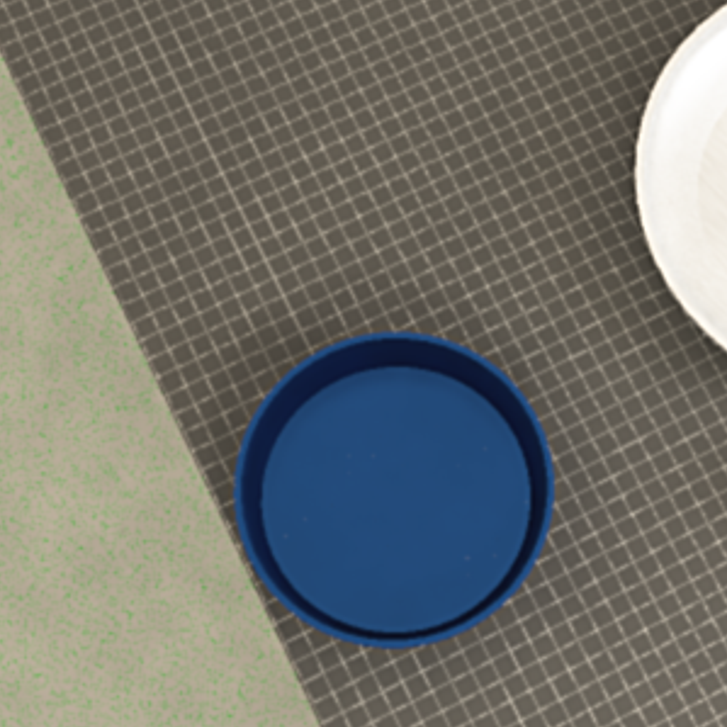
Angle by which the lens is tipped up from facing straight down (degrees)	15
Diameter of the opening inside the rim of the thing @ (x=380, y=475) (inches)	5.5
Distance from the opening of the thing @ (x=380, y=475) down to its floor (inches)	1.1
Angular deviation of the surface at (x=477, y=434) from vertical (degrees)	90
